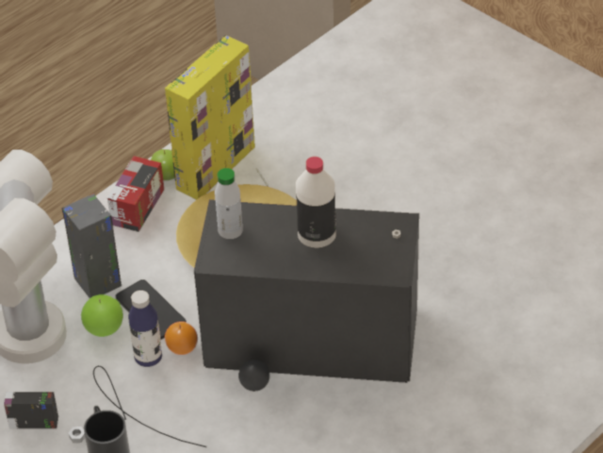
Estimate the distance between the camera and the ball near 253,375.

3.26 m

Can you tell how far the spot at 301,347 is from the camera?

3.27 m

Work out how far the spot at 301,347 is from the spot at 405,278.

0.26 m

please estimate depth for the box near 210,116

3.54 m

